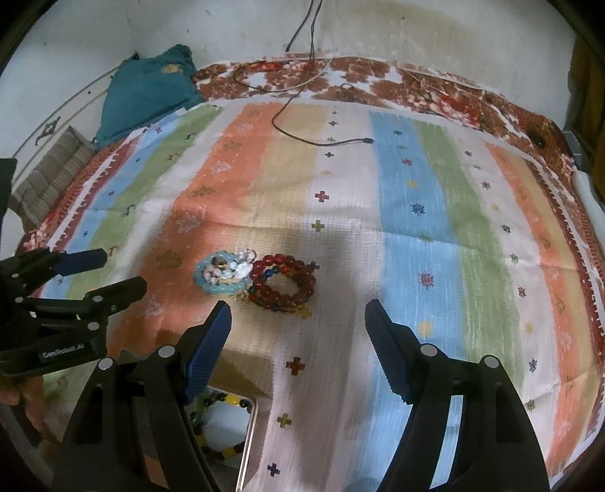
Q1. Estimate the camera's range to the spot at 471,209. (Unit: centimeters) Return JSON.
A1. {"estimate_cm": 31}

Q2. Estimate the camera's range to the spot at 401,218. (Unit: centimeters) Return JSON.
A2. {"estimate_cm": 30}

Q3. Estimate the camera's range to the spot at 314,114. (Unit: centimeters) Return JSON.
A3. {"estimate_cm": 47}

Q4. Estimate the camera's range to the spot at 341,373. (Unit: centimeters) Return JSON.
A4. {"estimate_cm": 20}

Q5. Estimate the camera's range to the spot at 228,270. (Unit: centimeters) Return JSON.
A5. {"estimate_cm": 27}

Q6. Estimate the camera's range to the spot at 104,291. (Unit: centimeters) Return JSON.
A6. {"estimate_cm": 10}

